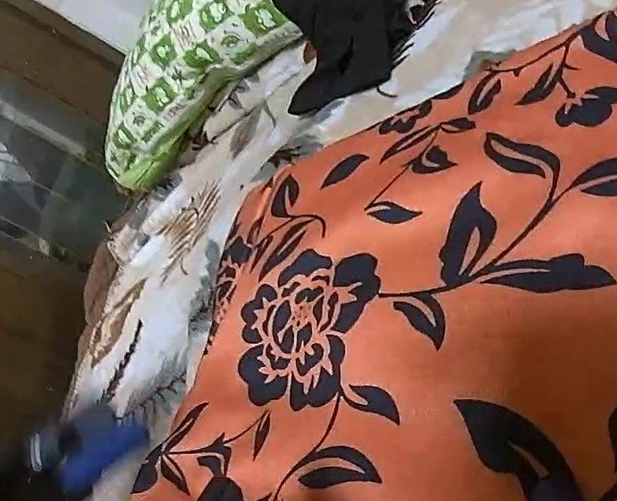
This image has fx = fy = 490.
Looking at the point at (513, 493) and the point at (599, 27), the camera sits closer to the point at (513, 493).
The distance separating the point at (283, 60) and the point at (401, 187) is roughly 16 inches.
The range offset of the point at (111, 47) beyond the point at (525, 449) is 42 inches.
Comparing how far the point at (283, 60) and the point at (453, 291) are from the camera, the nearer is the point at (453, 291).
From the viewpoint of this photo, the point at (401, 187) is 8 inches away.
